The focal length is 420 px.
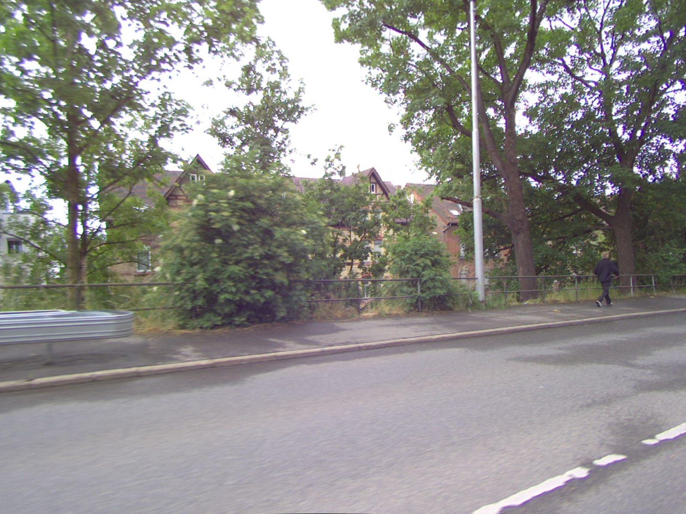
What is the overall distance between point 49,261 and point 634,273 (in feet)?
89.3

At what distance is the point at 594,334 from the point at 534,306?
146 inches

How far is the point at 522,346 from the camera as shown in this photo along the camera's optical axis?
24.7ft

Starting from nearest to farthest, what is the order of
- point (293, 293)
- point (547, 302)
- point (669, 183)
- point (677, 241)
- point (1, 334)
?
1. point (1, 334)
2. point (293, 293)
3. point (547, 302)
4. point (669, 183)
5. point (677, 241)

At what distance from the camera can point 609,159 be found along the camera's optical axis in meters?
20.5

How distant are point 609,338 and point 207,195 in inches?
328

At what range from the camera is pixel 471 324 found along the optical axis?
31.2 ft

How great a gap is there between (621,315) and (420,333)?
709 cm

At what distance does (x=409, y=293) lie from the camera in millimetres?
11549

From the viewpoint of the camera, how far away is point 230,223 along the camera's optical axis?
8.45 meters

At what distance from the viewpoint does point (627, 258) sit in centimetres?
1911

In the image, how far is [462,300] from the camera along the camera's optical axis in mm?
12844

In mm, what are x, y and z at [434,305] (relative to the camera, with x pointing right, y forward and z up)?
(2523, 11796, -1301)

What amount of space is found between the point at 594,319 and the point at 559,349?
15.9 feet

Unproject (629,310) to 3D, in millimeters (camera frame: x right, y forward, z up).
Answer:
(8541, 12974, -1544)

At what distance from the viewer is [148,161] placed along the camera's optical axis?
1105 centimetres

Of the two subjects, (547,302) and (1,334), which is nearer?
(1,334)

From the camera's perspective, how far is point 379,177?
1556 inches

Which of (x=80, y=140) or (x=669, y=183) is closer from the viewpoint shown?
(x=80, y=140)

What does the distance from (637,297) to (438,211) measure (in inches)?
1154

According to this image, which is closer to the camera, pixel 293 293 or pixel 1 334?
pixel 1 334

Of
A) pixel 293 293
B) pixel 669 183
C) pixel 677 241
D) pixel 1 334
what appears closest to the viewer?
pixel 1 334

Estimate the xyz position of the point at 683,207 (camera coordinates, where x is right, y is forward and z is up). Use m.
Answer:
(17.12, 22.05, 2.41)
